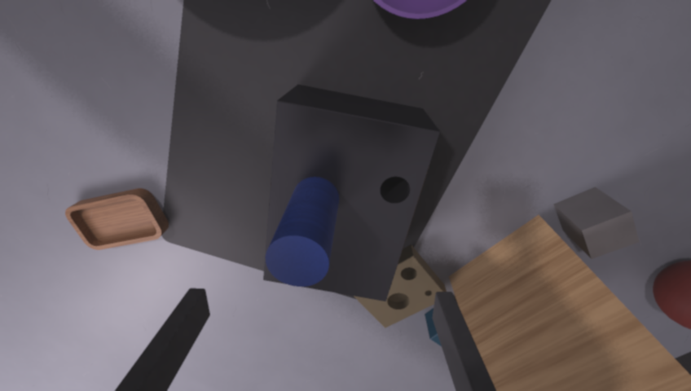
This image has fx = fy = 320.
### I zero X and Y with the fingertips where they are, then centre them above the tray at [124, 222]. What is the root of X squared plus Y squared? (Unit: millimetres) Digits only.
210

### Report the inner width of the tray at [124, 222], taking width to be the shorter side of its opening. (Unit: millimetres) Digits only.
37

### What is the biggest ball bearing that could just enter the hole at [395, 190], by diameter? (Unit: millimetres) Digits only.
18

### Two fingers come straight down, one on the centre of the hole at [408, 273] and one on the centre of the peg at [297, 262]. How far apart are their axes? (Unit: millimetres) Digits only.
118

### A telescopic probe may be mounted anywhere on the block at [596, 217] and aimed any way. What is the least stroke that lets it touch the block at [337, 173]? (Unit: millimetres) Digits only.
124

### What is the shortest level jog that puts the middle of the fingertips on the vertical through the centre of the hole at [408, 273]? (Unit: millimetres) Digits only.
117

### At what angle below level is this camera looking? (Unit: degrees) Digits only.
63

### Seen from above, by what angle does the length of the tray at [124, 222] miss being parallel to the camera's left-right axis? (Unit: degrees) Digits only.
13

